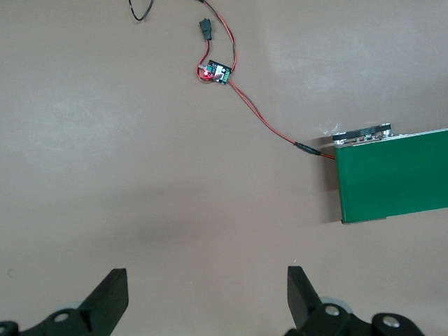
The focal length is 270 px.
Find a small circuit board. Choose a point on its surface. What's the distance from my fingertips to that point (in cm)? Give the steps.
Where the fingertips would meet: pixel (209, 273), depth ≈ 16.4 cm
Small circuit board: pixel (213, 69), depth ≈ 54.5 cm
Ahead = object depth - fingertip depth = 54.5 - 16.4 = 38.1 cm
Right of the fingertips ≈ -1.4 cm
Down from the fingertips ≈ -26.6 cm
Straight-line distance = √(ahead² + right² + down²) = √(38.1² + (-1.4)² + (-26.6)²) = 46.5 cm
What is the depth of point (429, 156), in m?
0.496
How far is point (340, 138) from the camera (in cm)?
50.4
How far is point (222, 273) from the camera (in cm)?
63.2
